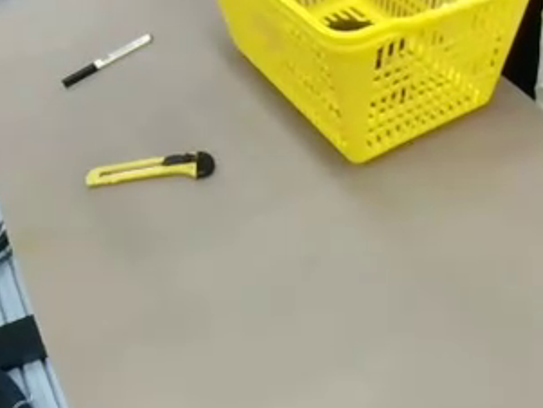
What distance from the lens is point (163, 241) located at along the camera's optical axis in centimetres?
64.9

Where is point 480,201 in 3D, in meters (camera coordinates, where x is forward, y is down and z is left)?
(0.630, -0.006, -0.207)

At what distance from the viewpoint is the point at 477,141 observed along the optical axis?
26.96 inches

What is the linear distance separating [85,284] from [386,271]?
293 millimetres

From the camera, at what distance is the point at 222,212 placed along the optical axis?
0.665 metres

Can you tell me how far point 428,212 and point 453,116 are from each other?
4.97 inches

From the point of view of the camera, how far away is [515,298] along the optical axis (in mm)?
554

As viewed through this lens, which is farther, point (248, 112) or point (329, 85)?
point (248, 112)

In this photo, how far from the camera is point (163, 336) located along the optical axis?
1.888 ft

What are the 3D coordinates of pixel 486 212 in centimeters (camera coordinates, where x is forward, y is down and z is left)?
(62.1, 0.5, -21.0)

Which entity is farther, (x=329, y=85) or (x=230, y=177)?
(x=230, y=177)

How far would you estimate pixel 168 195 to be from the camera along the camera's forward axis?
2.263ft

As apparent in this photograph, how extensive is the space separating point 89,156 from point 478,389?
502 millimetres

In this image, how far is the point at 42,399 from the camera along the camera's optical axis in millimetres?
706

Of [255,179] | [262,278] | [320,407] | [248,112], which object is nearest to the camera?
[320,407]

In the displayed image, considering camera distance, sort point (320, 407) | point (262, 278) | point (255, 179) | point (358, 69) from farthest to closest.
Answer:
point (255, 179) > point (262, 278) > point (358, 69) > point (320, 407)

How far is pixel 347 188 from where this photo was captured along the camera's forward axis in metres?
0.663

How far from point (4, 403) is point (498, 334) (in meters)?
0.546

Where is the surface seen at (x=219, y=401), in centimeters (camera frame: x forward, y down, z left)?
(52.7, 16.3, 4.5)

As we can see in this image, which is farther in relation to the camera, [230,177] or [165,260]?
[230,177]

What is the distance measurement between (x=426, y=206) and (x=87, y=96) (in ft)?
1.512

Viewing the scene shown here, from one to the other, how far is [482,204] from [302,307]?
211mm

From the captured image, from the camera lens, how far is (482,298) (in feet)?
1.832
